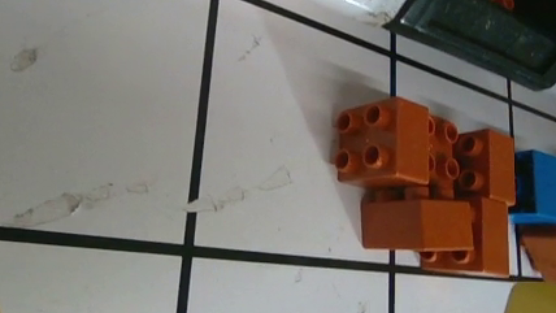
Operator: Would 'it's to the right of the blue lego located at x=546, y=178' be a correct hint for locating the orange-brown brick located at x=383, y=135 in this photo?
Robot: No
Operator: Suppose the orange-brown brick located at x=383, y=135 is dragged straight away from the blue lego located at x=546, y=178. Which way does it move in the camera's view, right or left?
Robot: Left
